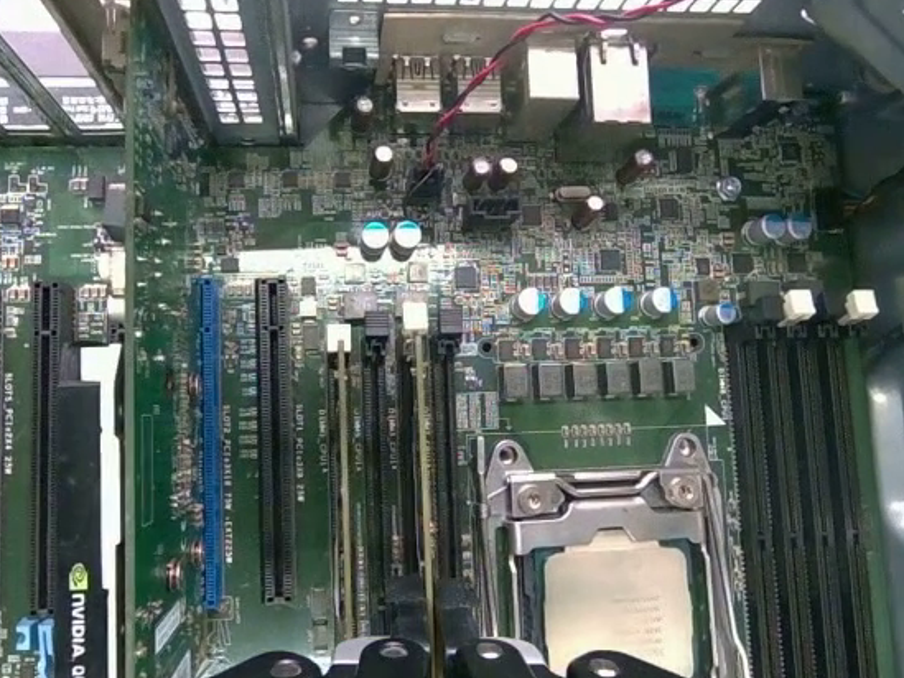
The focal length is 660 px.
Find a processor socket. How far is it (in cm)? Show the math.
Location: (613, 586)
Edge pixels: (479, 574), (731, 565)
Apparent size = √((731 − 479)² + (574 − 565)²) = 252 px
Actual size ≈ 7.6 cm
Distance from the camera = focal length × actual size / apparent size = 660 × 7.6 / 252 = 19.9 cm
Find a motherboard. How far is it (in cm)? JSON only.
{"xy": [588, 249], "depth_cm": 20.3}
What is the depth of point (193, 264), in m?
0.17
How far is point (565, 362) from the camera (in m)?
0.20
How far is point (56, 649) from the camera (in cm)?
11.4
